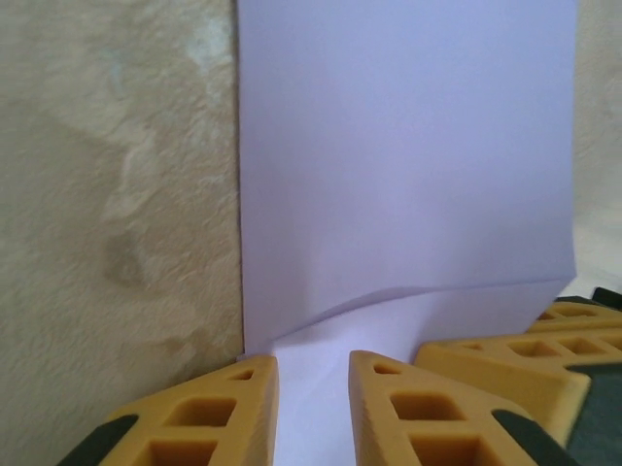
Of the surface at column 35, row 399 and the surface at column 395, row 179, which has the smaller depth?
The surface at column 35, row 399
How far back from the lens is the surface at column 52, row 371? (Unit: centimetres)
6.4 centimeters
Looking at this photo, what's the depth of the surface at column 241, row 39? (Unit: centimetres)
6.3 centimeters
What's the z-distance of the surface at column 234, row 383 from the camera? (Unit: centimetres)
7.5 centimeters
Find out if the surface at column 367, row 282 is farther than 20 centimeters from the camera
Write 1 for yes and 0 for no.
0
